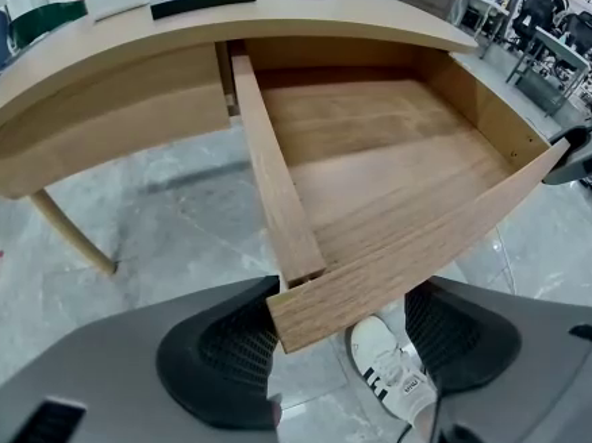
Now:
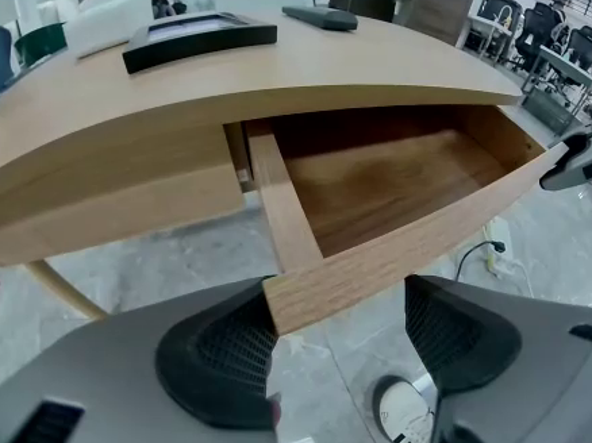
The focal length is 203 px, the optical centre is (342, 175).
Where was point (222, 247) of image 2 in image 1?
[213, 195]
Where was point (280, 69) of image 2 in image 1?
[253, 13]
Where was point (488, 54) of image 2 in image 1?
[485, 33]
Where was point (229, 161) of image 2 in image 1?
[218, 82]
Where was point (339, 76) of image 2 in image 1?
[291, 15]
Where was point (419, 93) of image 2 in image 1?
[353, 28]
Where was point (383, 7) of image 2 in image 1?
out of view
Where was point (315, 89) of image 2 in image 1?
[273, 21]
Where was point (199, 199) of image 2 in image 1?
[195, 114]
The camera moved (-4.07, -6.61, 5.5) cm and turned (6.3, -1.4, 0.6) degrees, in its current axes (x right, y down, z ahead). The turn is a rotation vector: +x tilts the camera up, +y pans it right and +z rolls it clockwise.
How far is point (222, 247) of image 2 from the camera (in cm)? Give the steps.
Match in image 1: (213, 195)
Lens distortion: too large to triangulate
Depth by eye ≈ 44.5 cm
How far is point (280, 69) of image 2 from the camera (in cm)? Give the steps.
Match in image 1: (253, 13)
Lens distortion: too large to triangulate
Depth by eye ≈ 10.6 cm
